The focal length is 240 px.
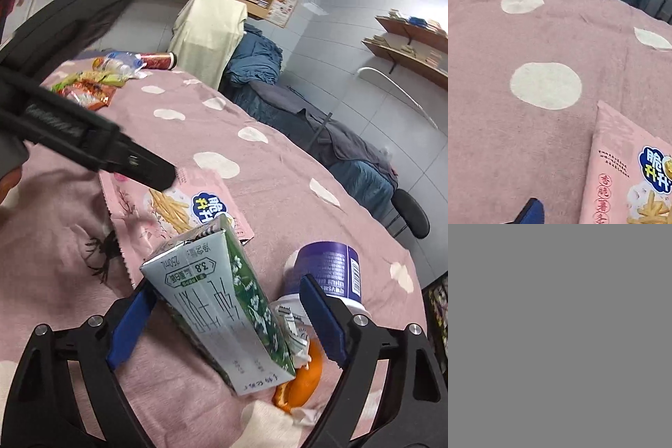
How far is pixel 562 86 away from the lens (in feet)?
0.750

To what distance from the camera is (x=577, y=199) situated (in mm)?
151

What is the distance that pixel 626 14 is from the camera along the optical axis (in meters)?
0.358

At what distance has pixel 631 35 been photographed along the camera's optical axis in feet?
1.013

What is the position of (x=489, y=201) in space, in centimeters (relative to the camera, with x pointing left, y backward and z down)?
(4.8, -14.3, 5.5)

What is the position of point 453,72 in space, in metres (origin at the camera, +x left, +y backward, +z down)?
(0.108, -0.221, -0.040)

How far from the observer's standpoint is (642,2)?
1061 mm

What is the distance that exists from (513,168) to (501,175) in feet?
0.033

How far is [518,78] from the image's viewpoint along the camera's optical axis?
8.92 inches

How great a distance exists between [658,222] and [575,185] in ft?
0.204

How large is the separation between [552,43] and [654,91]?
128 mm

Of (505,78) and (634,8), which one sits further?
(634,8)

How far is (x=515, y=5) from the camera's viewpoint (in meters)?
0.326

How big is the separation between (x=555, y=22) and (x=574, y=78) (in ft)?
0.361

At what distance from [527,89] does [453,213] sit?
123mm

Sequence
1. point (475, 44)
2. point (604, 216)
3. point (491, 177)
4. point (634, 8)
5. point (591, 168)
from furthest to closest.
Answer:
point (634, 8) → point (475, 44) → point (491, 177) → point (591, 168) → point (604, 216)

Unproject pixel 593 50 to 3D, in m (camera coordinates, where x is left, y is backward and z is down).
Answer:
(-0.036, -0.273, -0.071)

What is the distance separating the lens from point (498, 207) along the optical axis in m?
0.141

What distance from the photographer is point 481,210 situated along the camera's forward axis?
0.138 metres

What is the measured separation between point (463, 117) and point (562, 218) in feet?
0.365

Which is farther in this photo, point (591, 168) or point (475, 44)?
point (475, 44)

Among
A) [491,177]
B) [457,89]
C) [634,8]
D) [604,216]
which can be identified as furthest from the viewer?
[634,8]

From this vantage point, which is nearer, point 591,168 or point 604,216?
point 604,216
